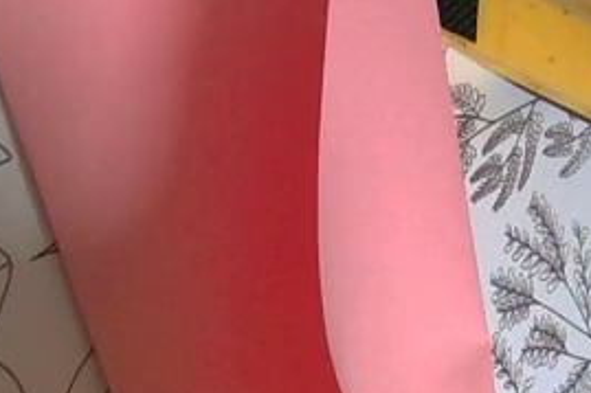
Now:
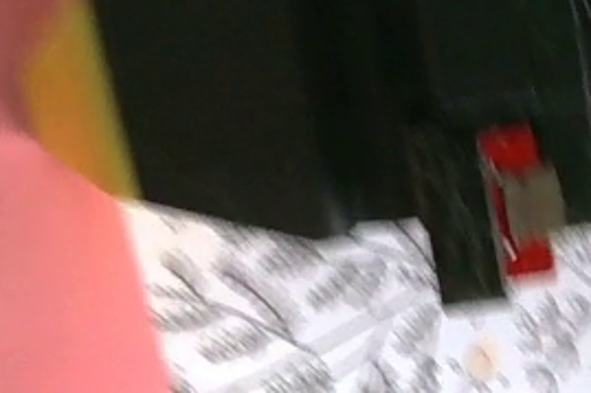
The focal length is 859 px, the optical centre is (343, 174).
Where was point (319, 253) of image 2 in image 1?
[564, 344]
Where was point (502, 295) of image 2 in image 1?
moved
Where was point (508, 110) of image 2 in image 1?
moved
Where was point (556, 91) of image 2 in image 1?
moved
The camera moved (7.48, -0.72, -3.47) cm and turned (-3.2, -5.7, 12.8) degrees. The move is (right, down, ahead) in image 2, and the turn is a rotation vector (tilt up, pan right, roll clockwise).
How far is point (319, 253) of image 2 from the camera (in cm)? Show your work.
In image 1: (564, 344)
Lens distortion: small
Without the rotation = (564, 344) rotated by (3.2, 5.7, -12.8) degrees = (683, 236)
Disparity in x = 683 - 319 = 364 px
Pixels from centre = 683 - 343 = 340 px
Depth = (focal length * move right - pixels from centre * move ahead) / disparity = (859 * 7.48 - 340 * (-3.47)) / 364 = (6425.32 - (-1179.8)) / 364 = 7605.12 / 364 = 20.9 cm
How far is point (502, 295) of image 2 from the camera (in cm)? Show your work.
In image 1: it moved, so can't triangulate
Depth by eye: about 10.7 cm
